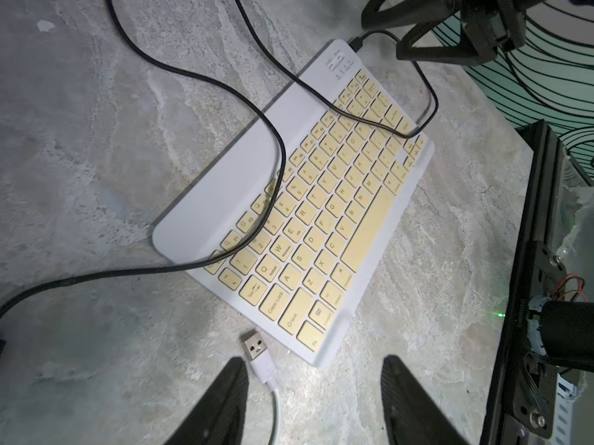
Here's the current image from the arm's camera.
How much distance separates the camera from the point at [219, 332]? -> Close to 16.7 cm.
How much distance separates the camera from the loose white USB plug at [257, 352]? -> Close to 17.2 cm.
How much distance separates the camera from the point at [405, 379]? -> Close to 7.6 cm.
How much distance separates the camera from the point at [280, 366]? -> Close to 17.6 cm.
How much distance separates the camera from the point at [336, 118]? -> Close to 23.1 cm.
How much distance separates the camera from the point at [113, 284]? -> Close to 15.4 cm.
